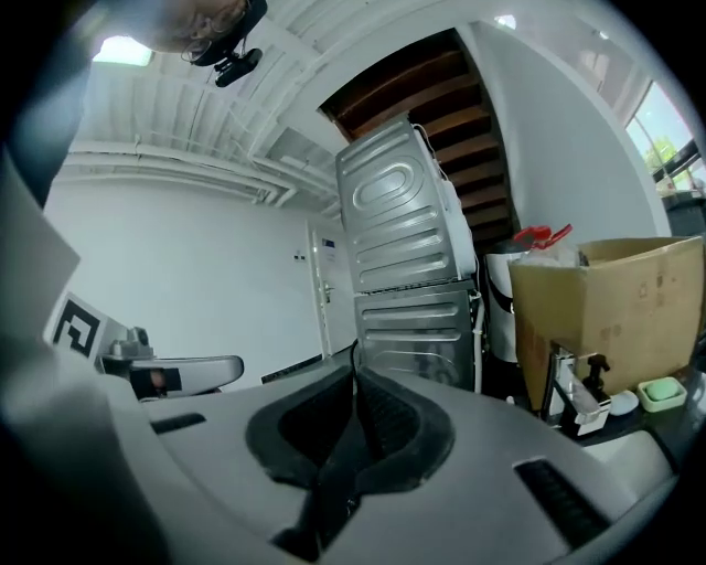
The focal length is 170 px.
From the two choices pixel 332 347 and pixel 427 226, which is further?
pixel 332 347

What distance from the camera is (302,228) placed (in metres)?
2.38

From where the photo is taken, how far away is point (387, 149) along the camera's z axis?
2.134ft

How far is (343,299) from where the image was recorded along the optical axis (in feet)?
8.92

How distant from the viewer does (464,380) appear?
50.1 cm

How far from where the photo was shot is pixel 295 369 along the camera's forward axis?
1.93m

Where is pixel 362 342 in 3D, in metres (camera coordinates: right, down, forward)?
(0.034, 0.289, 0.780)

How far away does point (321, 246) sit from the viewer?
8.453 feet

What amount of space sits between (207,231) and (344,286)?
6.759 feet

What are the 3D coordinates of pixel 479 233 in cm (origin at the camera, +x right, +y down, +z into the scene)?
(159.3, -64.0, 181.2)

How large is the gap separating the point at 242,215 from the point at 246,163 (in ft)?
2.03

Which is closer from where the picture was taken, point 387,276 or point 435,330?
point 435,330

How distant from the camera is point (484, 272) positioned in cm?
118.1

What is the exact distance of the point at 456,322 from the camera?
20.84 inches

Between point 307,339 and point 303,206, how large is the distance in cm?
200.1

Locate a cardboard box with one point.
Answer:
(607, 298)

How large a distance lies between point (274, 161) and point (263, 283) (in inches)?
53.27

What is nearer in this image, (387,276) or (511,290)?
(387,276)
